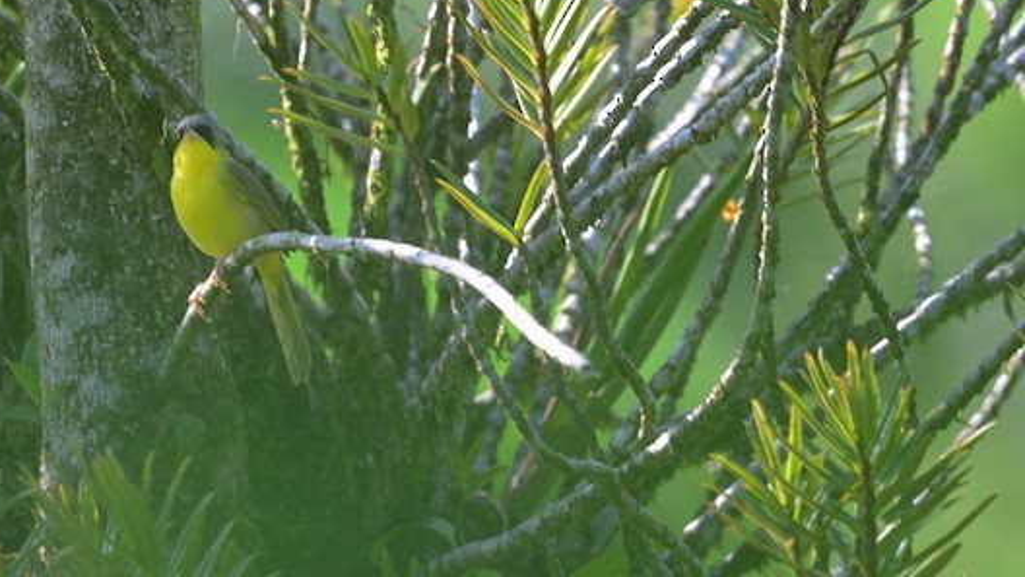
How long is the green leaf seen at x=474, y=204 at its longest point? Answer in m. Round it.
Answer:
Around 0.05 metres, longest side.
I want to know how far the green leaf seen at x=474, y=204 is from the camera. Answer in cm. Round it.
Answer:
Depth: 131 centimetres.
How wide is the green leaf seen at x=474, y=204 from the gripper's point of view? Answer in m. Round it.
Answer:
Probably around 0.01 metres.
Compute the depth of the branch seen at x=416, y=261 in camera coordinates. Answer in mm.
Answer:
Close to 1249 millimetres.
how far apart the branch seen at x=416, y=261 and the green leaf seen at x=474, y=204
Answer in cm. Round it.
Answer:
Somewhere around 7 centimetres.
